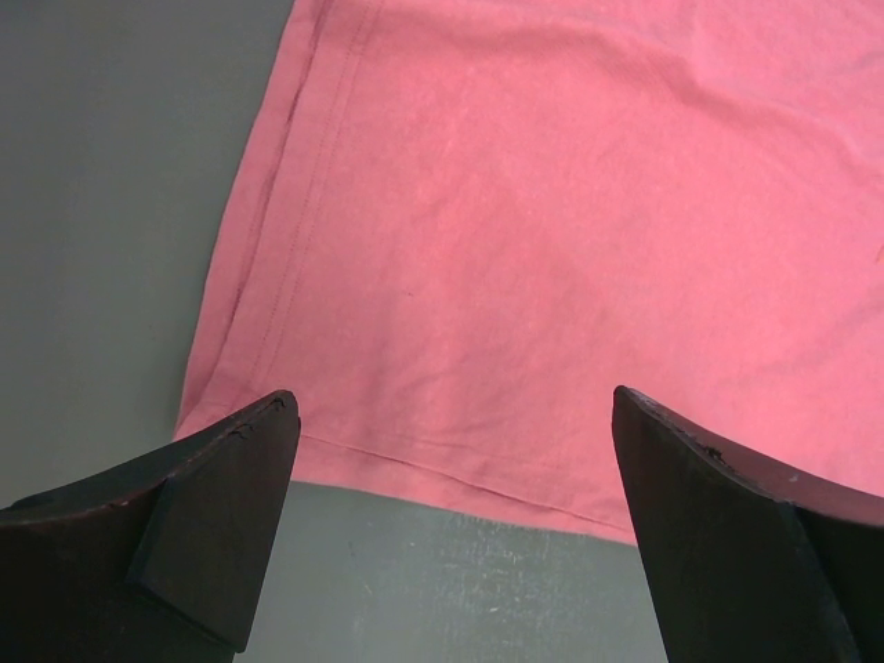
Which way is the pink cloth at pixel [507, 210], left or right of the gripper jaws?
right
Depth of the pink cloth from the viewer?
0.272 m
